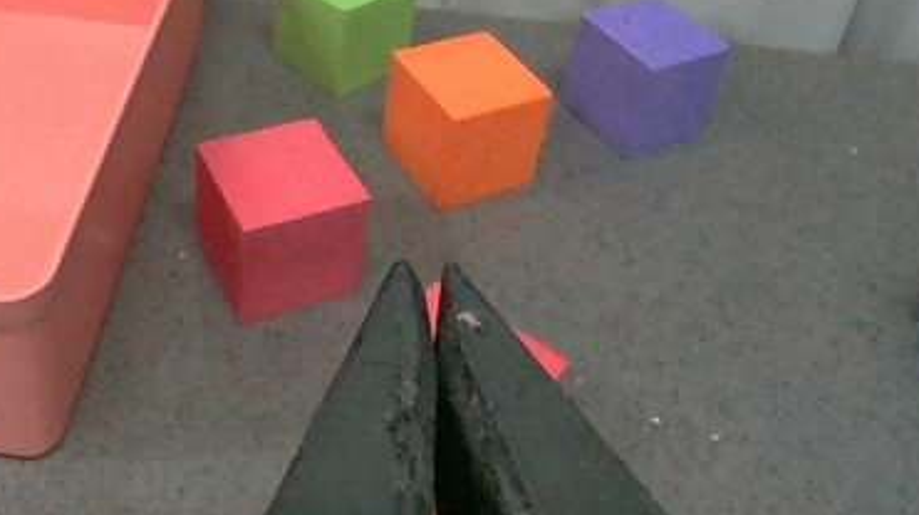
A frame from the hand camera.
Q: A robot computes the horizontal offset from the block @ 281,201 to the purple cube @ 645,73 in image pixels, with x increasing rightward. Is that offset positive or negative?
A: positive
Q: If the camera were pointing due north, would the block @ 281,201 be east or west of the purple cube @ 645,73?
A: west
